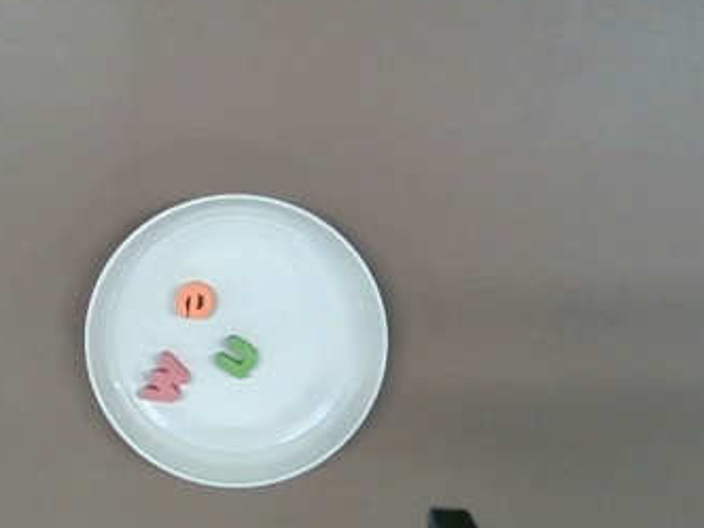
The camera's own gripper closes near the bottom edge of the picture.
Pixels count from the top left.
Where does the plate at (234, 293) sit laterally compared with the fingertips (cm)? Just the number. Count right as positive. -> +0.6
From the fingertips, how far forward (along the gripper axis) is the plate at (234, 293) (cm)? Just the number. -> 38.7
